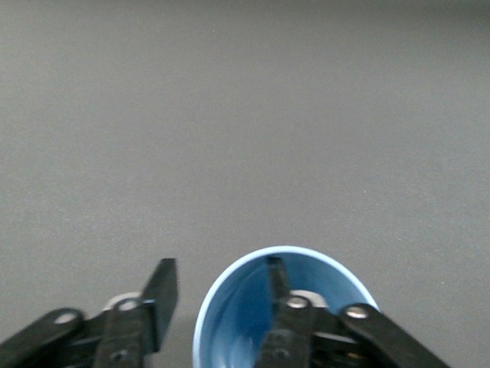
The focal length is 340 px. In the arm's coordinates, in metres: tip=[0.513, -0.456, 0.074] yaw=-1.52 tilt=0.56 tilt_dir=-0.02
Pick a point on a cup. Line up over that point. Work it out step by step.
Cup: pixel (234, 323)
Spot straight below the gripper: (222, 293)
Gap right in the picture ≈ 0.005 m
Gap up in the picture ≈ -0.013 m
Picture right, in the arm's axes = (cos(yaw), sin(yaw)) = (cos(-1.52), sin(-1.52)) = (0.051, -0.999)
Picture up, in the arm's axes = (-sin(yaw), cos(yaw)) = (0.999, 0.051)
Move = gap right × picture right + gap up × picture up = 0.005 × (0.051, -0.999) + (-0.013) × (0.999, 0.051) = (-0.013, -0.006) m
Target = tip + move = (0.513, -0.456) + (-0.013, -0.006) = (0.500, -0.462) m
Distance to move = √((-0.013)² + (-0.006)²) = 0.014 m
Lined up before moving (within 0.02 m)? 0.014 < 0.02, so yes
